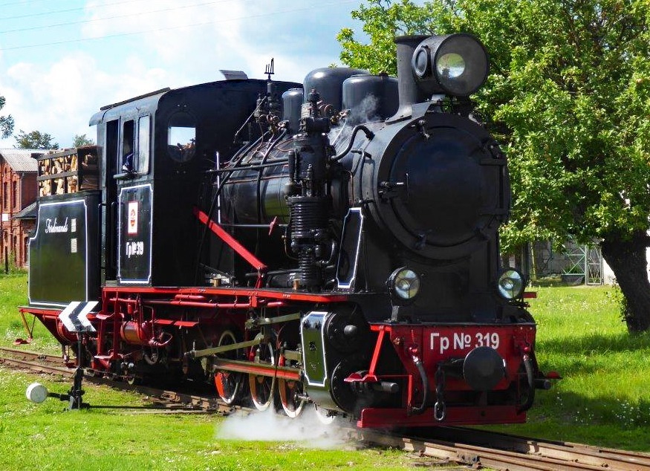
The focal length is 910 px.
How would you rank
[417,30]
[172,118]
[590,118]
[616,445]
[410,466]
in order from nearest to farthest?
[410,466], [616,445], [172,118], [590,118], [417,30]

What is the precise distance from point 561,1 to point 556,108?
2.38m

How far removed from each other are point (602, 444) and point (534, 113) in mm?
5734

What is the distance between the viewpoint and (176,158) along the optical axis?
1123cm

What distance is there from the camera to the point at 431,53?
8766 millimetres

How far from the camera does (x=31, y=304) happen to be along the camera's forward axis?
1468 centimetres

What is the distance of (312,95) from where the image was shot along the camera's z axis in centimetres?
922

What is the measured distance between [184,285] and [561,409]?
4773mm

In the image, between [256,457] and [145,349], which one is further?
[145,349]

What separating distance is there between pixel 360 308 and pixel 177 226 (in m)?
3.62

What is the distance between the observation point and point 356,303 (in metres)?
8.44

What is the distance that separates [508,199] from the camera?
30.2 ft

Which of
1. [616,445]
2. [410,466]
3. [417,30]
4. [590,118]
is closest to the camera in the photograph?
[410,466]

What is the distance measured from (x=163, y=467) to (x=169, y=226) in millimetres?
4543

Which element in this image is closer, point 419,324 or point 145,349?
point 419,324

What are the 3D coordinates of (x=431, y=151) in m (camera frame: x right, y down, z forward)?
(1.01, -0.79, 8.69)

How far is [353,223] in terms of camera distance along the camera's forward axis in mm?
8742

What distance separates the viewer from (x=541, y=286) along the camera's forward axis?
42.0 meters

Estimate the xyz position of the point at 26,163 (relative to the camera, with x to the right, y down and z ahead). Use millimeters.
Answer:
(-17529, -4208, 53656)

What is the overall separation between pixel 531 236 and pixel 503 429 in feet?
14.4

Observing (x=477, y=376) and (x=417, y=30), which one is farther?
(x=417, y=30)

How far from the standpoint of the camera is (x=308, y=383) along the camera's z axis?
8.62 meters

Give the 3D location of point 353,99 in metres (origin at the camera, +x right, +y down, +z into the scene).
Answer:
(0.29, -1.41, 9.54)
